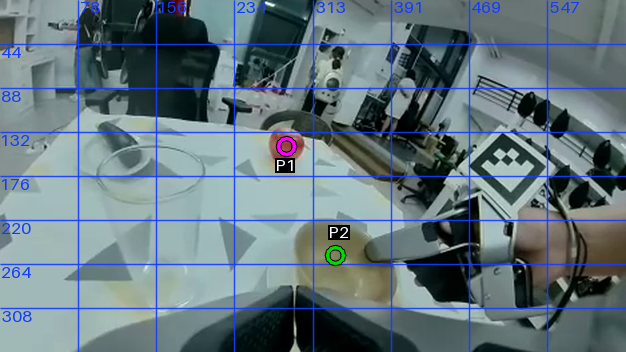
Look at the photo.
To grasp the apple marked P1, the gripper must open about 75 mm.
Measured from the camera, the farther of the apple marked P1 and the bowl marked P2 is the apple.
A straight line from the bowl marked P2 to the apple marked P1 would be 266 mm long.
